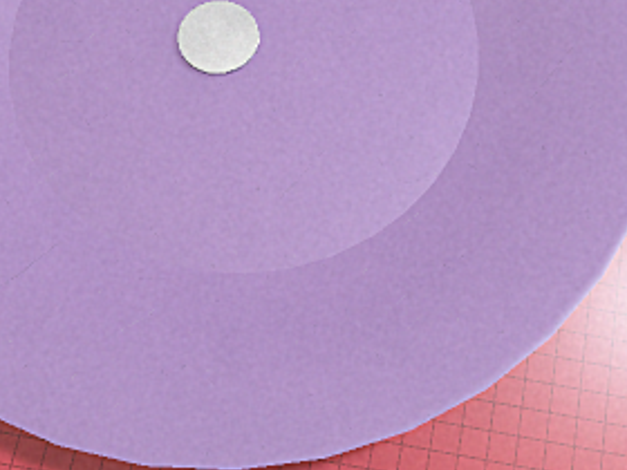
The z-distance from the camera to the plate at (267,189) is 247 millimetres.
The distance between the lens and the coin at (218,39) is 258 millimetres.
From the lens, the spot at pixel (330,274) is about 238 millimetres away.
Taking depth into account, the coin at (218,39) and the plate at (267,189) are 52 millimetres apart.
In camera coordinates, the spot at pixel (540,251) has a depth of 224 millimetres.
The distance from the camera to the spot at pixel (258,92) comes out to 255 millimetres.
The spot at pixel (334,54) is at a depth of 258 millimetres.
